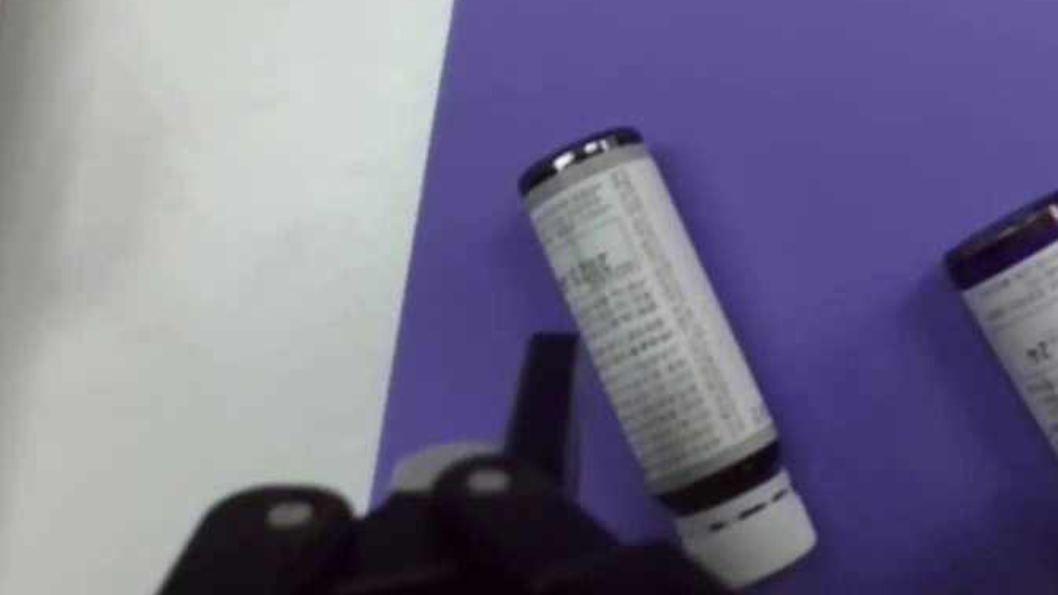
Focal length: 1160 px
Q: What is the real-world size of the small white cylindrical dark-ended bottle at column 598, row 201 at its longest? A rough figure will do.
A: Around 8 centimetres
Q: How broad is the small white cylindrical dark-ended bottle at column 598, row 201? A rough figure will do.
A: Around 2 centimetres
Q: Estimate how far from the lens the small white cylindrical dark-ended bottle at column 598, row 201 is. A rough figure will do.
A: Around 19 centimetres
